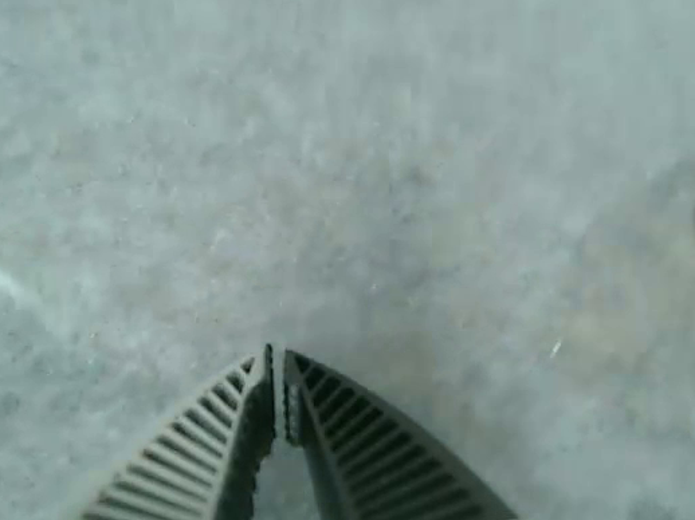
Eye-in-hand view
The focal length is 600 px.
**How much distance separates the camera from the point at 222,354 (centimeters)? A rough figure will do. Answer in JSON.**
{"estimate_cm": 17}

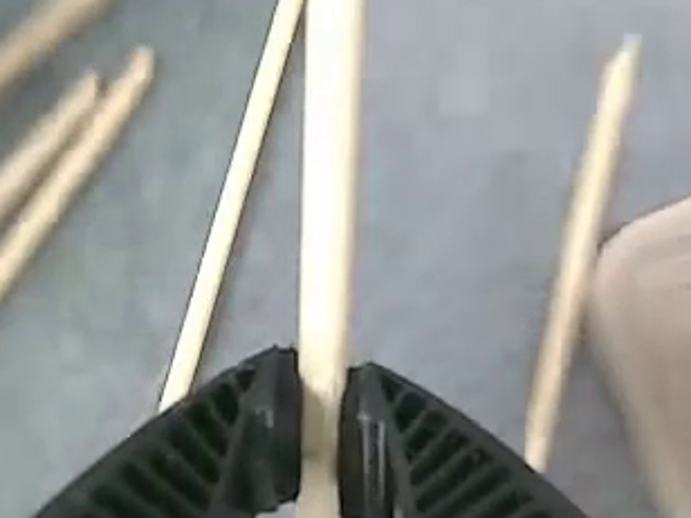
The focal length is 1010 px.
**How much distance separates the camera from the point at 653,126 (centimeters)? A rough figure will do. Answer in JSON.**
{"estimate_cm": 25}

